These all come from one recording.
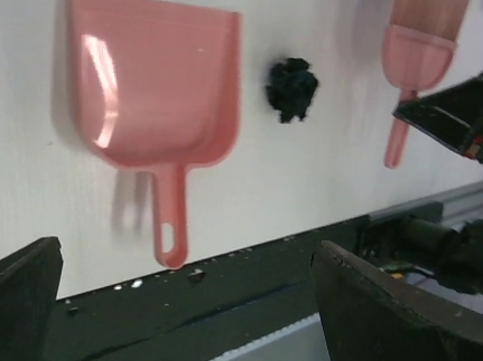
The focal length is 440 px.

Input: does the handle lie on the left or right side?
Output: Left
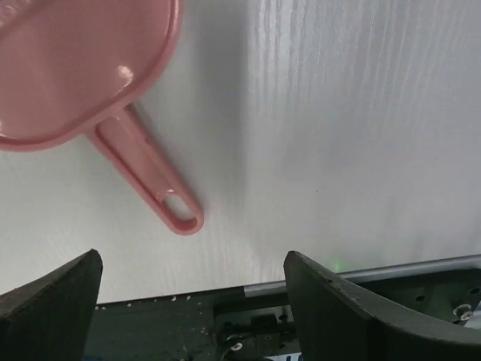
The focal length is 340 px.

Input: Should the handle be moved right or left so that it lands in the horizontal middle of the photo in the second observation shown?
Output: Right
